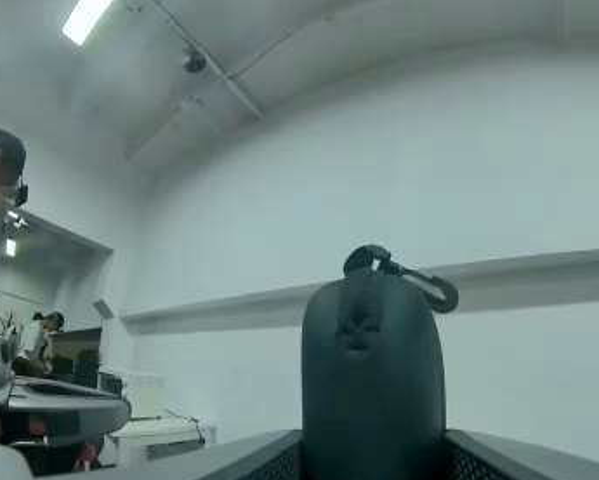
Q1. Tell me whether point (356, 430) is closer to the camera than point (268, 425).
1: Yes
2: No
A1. 1: Yes

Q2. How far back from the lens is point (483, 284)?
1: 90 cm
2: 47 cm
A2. 1: 90 cm

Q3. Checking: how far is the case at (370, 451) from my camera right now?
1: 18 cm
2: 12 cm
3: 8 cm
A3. 3: 8 cm

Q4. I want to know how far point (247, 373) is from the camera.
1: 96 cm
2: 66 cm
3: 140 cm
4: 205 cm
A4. 3: 140 cm

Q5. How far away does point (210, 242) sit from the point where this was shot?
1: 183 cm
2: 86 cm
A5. 1: 183 cm

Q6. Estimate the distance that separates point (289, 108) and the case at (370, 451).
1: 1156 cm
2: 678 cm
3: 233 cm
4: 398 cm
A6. 3: 233 cm

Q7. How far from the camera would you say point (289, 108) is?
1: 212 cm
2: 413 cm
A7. 1: 212 cm

